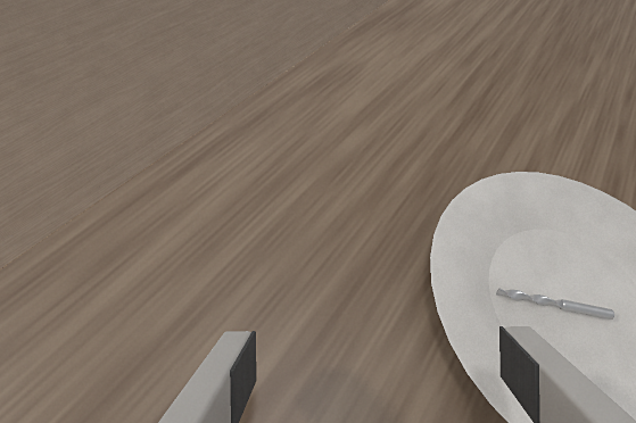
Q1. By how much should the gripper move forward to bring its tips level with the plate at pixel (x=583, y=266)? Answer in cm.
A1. roughly 8.2 centimetres

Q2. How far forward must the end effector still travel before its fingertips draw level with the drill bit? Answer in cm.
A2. roughly 6.0 centimetres

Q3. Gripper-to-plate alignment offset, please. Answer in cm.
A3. right: 12.2 centimetres; up: 1.2 centimetres

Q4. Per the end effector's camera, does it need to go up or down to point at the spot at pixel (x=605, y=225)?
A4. up

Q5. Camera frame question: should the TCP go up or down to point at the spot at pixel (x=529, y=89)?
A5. up

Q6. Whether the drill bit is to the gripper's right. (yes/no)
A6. yes

